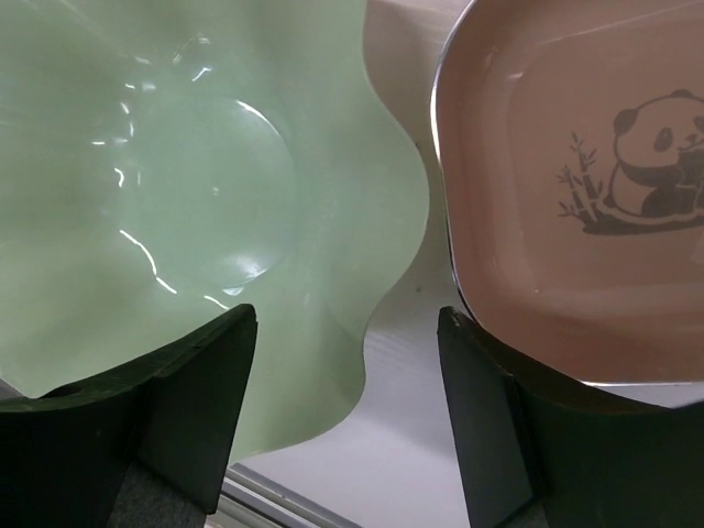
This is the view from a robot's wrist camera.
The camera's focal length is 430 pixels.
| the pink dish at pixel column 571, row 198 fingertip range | 100 millimetres. |
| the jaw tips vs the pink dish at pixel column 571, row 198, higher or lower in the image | Lower. |
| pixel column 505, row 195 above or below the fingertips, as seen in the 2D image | Above. |
